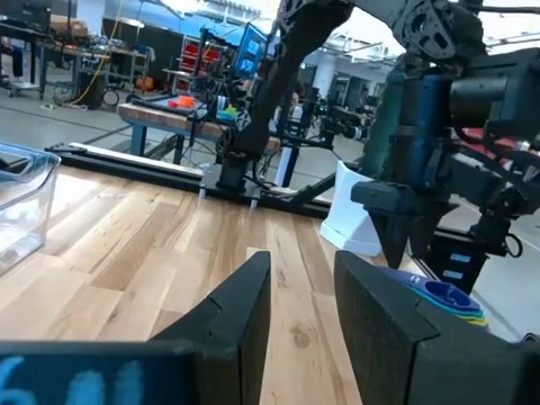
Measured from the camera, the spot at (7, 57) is 462.9 cm away.
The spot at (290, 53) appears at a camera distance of 59.8 cm.
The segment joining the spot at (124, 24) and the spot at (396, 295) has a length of 512.4 cm.
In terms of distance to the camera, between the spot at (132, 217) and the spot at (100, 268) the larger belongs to the spot at (132, 217).
